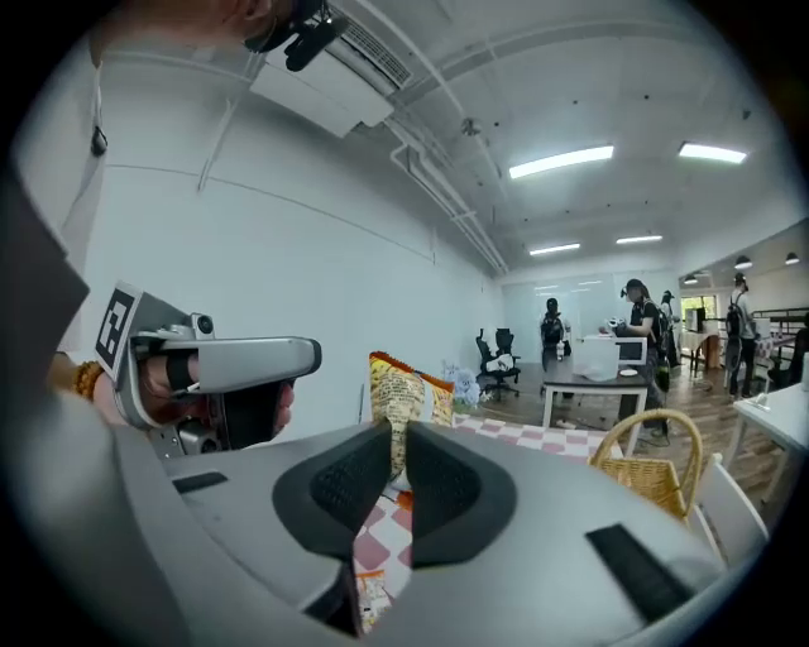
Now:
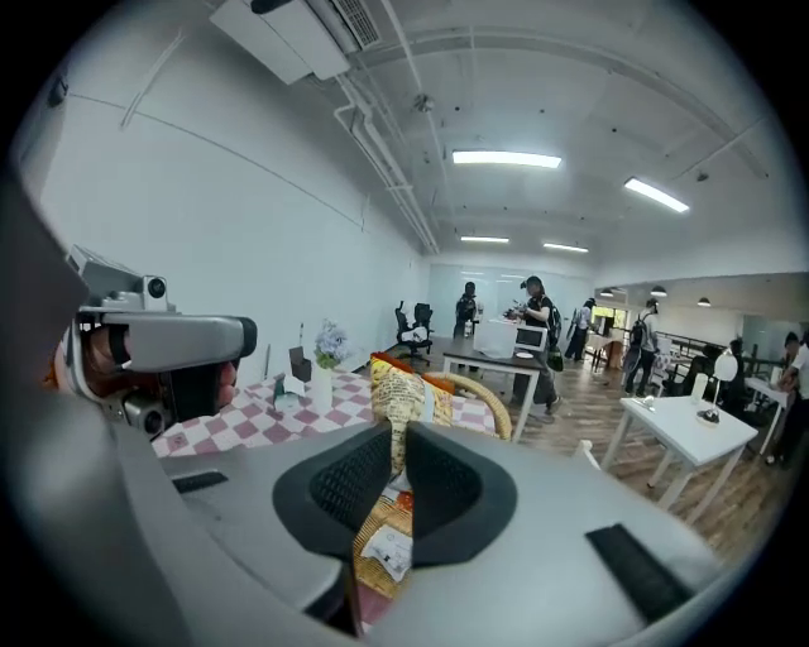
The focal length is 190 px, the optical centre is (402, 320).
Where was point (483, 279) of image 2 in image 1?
[559, 292]
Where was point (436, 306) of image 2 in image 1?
[516, 329]
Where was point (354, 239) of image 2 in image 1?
[429, 273]
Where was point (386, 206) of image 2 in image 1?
[451, 236]
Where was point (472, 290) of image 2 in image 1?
[554, 307]
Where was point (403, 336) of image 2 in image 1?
[488, 366]
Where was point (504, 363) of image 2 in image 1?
[609, 385]
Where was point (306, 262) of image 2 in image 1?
[390, 301]
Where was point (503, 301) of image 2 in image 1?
[587, 312]
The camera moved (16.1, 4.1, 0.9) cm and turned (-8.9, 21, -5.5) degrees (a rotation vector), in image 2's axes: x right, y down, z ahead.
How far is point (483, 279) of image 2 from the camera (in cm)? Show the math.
In image 1: (559, 292)
Lens distortion: too large to triangulate
Depth by eye ≈ 485.6 cm
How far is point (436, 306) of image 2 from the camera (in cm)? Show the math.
In image 1: (516, 329)
Lens distortion: too large to triangulate
Depth by eye ≈ 538.2 cm
